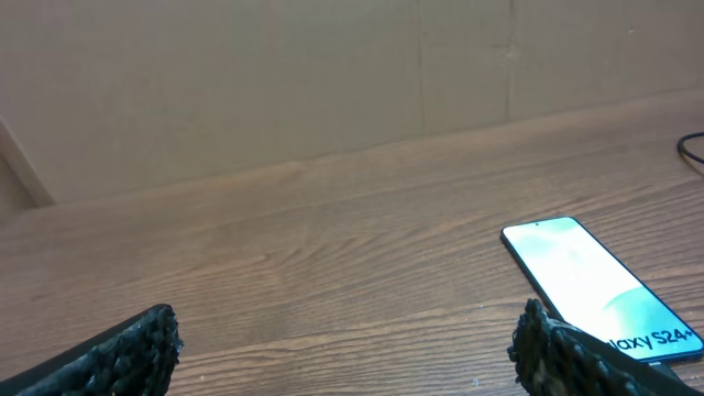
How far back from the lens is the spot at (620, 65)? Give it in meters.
About 0.594m
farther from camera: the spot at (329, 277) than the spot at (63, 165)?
No
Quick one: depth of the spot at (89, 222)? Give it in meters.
About 0.551m
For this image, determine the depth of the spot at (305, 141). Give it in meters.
About 0.612m
